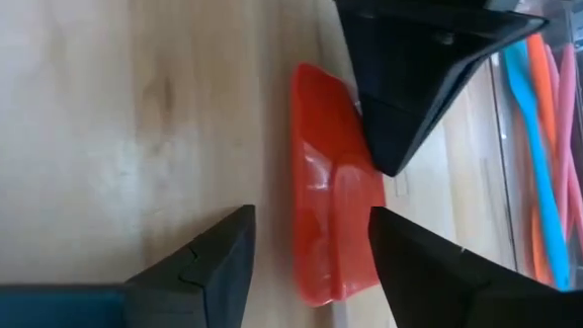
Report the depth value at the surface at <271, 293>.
11.4cm.
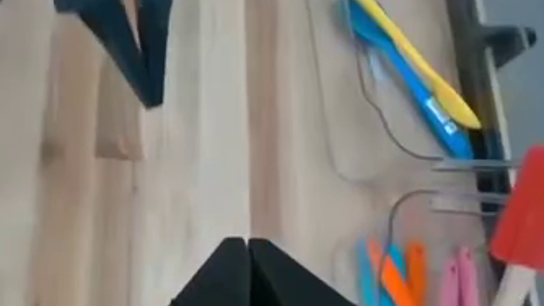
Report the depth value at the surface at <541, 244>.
40.2cm.
